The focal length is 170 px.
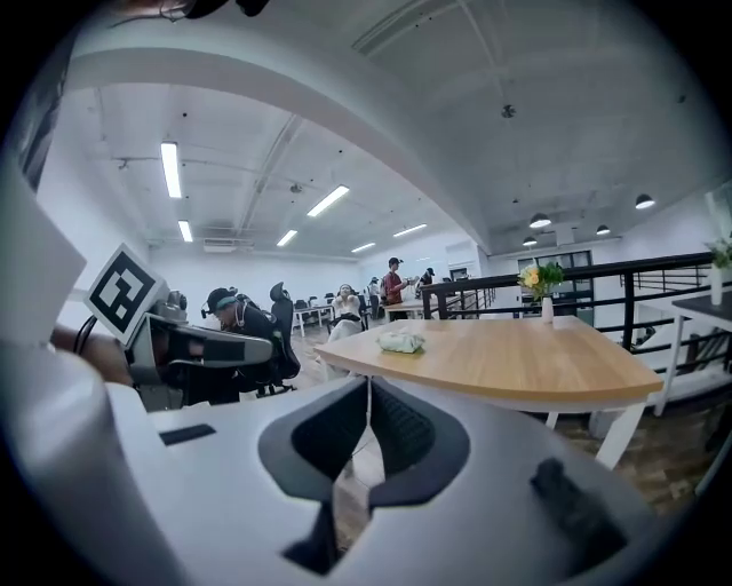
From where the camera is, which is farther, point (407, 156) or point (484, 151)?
point (484, 151)

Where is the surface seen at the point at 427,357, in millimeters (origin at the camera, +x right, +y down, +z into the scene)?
(207, 228, 571)

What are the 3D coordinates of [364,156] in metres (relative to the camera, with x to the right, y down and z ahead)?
(-0.080, -2.798, 3.011)

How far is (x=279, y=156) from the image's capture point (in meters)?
2.332

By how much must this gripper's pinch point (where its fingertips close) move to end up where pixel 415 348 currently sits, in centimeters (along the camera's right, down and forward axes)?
(18.8, 15.9, 52.4)

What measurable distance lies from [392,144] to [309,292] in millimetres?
6062

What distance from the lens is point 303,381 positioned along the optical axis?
216.5 cm

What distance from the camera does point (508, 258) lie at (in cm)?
572.5

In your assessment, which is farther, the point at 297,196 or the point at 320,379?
the point at 297,196

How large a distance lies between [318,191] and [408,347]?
463.8cm

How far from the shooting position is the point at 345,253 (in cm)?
699.3

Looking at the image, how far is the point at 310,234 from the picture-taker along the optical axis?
6.380m

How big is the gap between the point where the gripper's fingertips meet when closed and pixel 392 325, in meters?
1.133

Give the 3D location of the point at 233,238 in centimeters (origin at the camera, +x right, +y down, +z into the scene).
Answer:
(-422.9, -170.8, 453.1)

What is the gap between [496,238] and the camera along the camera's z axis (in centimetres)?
572.2

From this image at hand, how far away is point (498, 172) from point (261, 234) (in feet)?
23.699

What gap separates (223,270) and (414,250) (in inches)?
269.28

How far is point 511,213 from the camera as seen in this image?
4.455m

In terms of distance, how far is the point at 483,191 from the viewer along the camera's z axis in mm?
3669

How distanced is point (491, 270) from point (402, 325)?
6.936 metres

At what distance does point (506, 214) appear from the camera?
4.583m

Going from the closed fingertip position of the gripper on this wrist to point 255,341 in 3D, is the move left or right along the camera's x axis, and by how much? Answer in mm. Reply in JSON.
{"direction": "left", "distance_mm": 107}

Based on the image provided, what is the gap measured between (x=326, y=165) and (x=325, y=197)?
91.0 centimetres

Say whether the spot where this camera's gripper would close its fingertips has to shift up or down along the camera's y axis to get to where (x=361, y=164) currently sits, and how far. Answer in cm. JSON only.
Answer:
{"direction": "up", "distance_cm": 283.5}

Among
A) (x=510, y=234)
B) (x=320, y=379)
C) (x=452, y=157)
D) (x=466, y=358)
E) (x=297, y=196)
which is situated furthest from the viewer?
(x=510, y=234)

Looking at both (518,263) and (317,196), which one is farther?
(518,263)

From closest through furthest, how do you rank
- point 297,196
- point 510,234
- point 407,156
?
point 407,156, point 297,196, point 510,234
